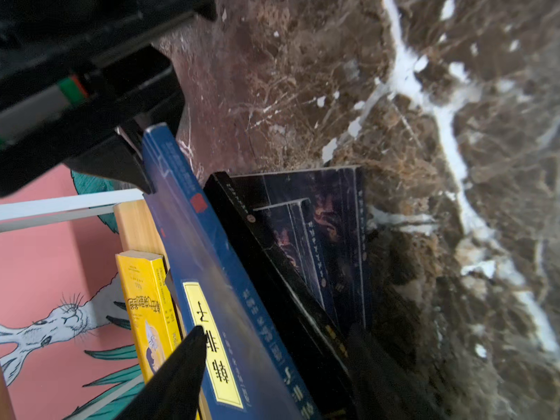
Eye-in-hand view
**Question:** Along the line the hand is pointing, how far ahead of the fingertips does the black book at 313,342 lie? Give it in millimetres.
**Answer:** Roughly 20 mm ahead of the tips.

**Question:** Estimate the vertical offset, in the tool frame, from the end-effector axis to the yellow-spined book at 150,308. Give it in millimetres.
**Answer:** Shift 160 mm down.

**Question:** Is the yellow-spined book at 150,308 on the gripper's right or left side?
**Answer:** Hmm, left.

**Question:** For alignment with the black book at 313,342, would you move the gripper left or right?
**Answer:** Should be right.

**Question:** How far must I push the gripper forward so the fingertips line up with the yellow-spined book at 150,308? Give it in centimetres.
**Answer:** Estimated 15.0 cm.

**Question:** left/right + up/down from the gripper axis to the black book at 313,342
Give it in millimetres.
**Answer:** The gripper should go 20 mm right and 32 mm down.

